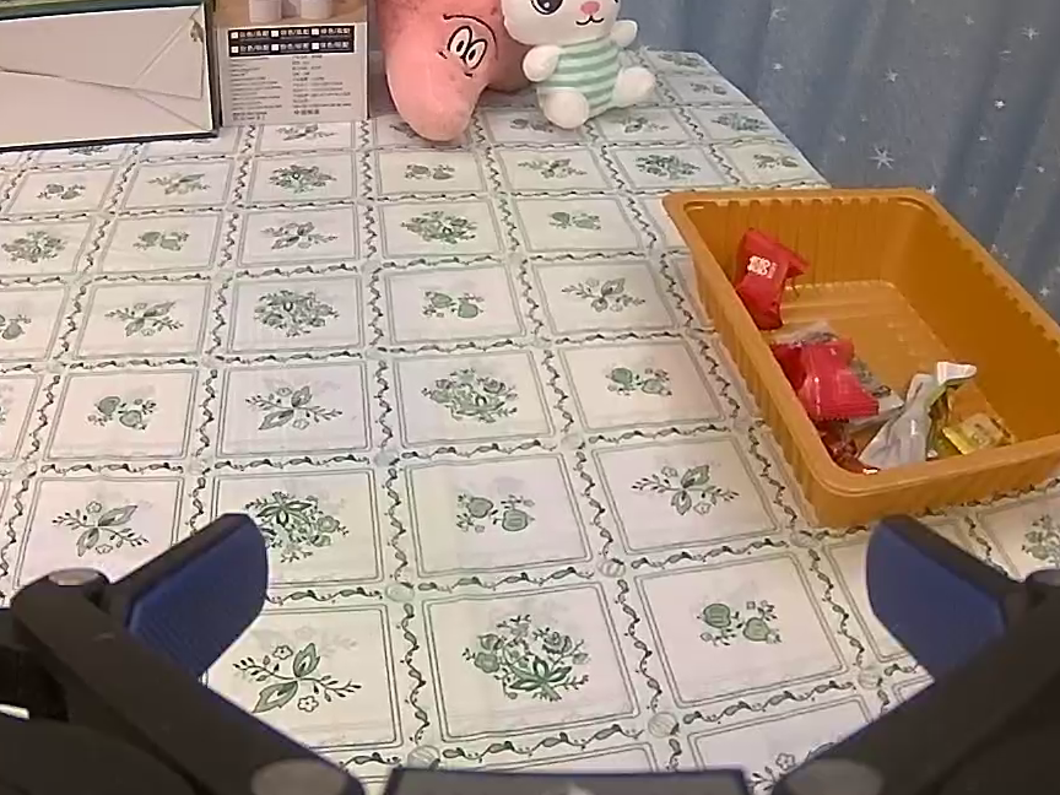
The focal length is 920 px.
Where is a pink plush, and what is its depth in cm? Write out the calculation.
Pixel: (441, 20)
Edges: (378, 31), (500, 9)
Span in the image = √((500 − 378)² + (31 − 9)²) = 124 px
Physical span ≈ 11.1 cm
Distance from the camera = focal length × physical span / span in the image = 920 × 11.1 / 124 = 82.4 cm
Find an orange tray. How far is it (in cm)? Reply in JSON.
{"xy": [897, 275], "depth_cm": 65.4}
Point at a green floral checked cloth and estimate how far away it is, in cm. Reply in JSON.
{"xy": [487, 436], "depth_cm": 49.6}
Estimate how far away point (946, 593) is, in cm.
10.7
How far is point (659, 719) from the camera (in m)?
0.362
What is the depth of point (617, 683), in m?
0.375
